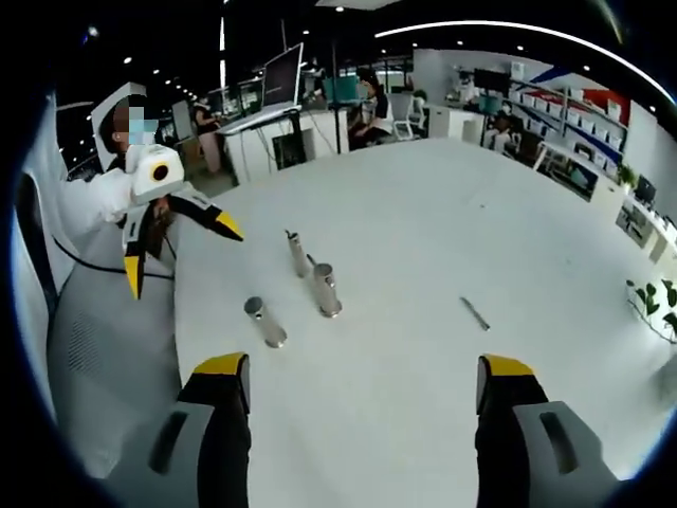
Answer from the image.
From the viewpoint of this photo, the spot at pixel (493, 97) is 95 in away.
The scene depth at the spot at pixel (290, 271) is 12 in.
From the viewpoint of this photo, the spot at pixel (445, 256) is 12 in away.
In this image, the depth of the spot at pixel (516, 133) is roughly 111 in.
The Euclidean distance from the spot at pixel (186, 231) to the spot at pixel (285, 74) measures 25 in.
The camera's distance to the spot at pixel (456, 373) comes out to 7 in.
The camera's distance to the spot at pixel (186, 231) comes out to 16 in.
